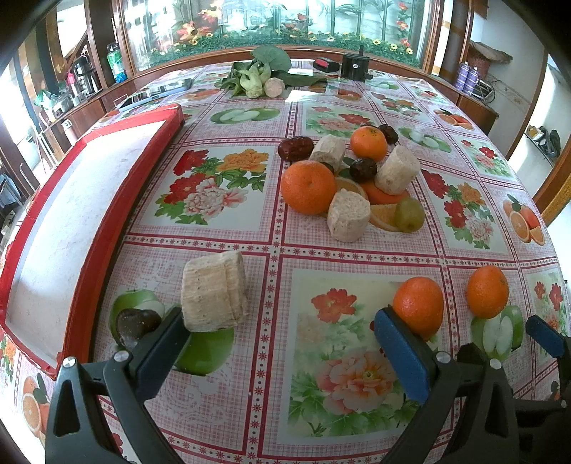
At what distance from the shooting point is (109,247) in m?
0.117

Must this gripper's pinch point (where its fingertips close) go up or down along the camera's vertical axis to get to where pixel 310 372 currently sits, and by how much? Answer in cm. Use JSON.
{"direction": "down", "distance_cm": 2.9}

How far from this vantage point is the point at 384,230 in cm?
14.2

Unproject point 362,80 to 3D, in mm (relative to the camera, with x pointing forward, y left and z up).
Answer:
(347, -172, 355)

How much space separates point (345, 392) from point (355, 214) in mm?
98

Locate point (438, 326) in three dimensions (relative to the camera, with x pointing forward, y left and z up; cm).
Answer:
(8.5, -8.0, -4.1)

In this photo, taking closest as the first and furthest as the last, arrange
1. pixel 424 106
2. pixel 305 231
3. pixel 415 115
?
pixel 305 231, pixel 415 115, pixel 424 106

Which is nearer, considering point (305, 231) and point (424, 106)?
point (305, 231)

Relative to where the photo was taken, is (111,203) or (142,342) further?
(111,203)

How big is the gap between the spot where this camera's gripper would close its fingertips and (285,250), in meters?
0.032

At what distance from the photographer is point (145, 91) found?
1.112ft

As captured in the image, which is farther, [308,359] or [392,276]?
[392,276]

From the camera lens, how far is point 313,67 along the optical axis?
0.391 metres

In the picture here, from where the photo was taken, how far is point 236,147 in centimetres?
19.3

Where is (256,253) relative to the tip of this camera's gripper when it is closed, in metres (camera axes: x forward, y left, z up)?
(0.002, 0.015, 0.030)

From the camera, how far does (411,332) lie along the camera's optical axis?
80 millimetres

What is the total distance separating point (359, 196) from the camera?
128mm

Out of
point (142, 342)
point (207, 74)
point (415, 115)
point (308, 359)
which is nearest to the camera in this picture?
point (142, 342)

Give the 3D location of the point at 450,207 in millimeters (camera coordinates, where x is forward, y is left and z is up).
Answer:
(156, -156, 36)

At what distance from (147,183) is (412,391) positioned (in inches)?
9.30

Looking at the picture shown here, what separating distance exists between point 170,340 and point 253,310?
0.047 meters

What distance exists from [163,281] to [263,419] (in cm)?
9.9

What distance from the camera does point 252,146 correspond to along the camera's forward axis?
7.59 inches

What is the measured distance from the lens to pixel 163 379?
0.069 m

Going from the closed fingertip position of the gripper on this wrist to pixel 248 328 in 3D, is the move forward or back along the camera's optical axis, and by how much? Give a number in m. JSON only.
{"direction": "back", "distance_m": 0.022}

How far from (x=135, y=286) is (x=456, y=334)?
0.699ft

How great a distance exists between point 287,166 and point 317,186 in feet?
0.201
